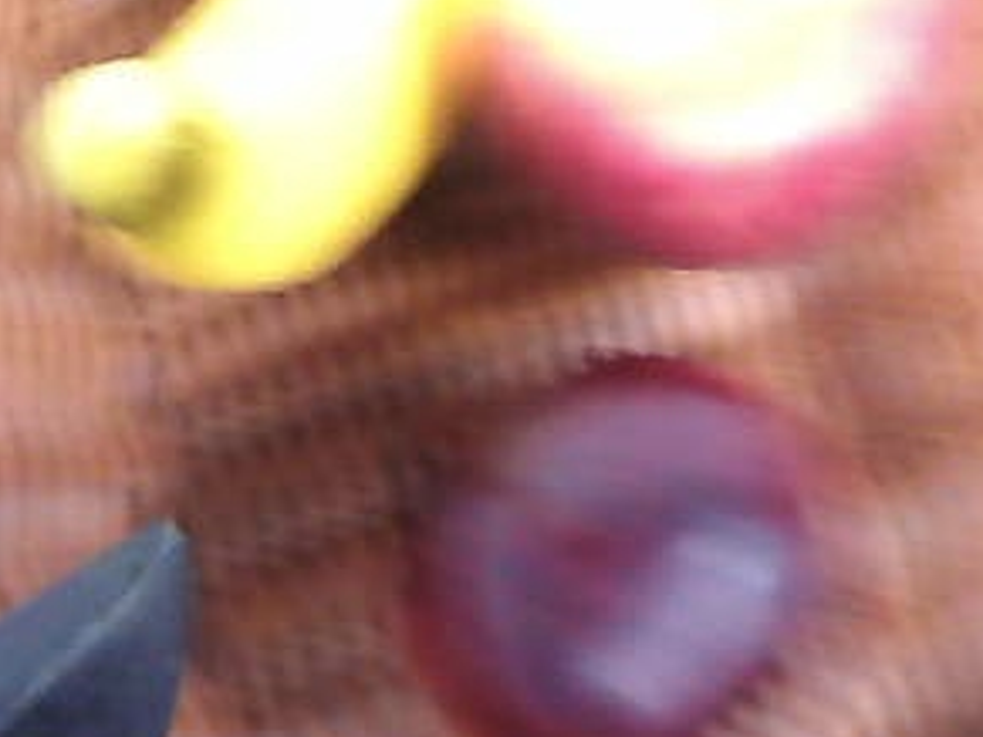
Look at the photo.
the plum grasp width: 2.2 inches
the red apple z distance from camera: 8.1 inches
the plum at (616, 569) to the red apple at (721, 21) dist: 2.9 inches
